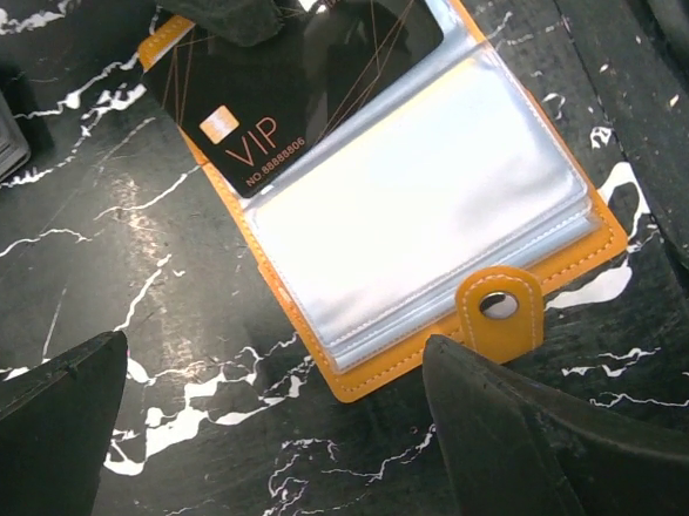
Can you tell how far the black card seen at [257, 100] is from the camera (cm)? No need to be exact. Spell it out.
seventeen centimetres
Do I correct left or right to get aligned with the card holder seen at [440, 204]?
right
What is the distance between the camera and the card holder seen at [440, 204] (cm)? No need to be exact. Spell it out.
sixteen centimetres
